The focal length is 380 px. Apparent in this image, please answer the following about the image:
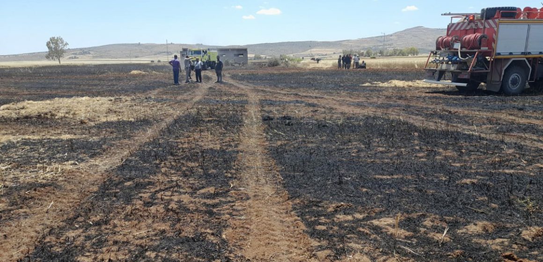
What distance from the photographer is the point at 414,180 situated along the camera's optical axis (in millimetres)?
5391

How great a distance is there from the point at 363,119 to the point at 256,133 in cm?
305

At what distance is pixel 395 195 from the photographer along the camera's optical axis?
16.1ft

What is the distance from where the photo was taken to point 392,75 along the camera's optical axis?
27.4 metres

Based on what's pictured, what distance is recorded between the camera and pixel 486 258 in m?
3.47

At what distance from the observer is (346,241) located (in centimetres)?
382

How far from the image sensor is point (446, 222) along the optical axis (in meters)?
4.15

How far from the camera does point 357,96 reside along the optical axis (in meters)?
15.1

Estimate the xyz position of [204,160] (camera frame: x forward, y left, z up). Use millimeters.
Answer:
(6605, 1151, -505)

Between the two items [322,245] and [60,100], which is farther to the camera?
[60,100]

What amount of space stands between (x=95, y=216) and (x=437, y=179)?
449 cm

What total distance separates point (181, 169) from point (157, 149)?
140cm

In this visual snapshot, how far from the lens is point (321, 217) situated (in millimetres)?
4344

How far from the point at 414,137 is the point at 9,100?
15294mm

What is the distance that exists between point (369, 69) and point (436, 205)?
32079 mm

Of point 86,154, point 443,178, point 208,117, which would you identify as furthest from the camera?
point 208,117

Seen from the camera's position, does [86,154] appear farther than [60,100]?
No

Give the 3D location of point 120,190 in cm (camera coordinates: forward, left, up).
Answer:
(524, 207, -82)

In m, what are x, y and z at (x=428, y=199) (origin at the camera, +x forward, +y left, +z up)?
(4.74, -1.94, -0.85)

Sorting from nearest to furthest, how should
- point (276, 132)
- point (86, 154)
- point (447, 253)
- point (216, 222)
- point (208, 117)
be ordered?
point (447, 253), point (216, 222), point (86, 154), point (276, 132), point (208, 117)

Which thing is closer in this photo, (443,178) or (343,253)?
(343,253)

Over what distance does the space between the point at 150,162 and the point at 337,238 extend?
151 inches

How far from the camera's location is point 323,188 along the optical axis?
5.20 m
